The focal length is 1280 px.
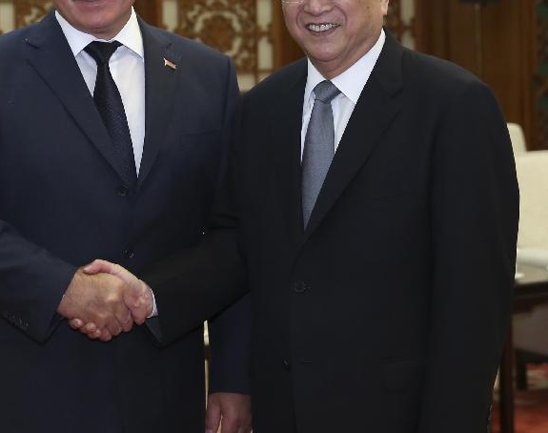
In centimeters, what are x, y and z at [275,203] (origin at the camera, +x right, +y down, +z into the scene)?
(0, -2, 196)

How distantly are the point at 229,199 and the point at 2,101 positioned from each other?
16.0 inches

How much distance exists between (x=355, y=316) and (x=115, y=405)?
1.46 ft

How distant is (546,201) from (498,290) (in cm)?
325

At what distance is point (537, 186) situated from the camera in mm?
5036

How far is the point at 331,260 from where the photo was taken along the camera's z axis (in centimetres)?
189

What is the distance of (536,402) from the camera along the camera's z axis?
486 cm

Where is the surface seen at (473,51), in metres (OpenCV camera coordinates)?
(1.22, -1.02, 7.91)

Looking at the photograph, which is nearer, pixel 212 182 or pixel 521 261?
pixel 212 182

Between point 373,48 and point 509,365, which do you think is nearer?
point 373,48

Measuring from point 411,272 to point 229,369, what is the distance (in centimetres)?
42

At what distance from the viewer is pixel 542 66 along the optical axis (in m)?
7.62

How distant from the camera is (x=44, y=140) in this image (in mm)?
2027

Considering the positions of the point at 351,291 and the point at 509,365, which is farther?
the point at 509,365

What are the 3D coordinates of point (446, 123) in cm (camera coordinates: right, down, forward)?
(25, -13, 186)

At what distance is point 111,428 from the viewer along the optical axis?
2053 mm

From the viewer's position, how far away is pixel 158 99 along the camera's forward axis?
2.11 m

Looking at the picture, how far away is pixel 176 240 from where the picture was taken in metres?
2.12

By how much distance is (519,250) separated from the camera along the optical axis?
4939 millimetres

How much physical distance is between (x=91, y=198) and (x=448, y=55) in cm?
635

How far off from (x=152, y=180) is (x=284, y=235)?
0.88 ft
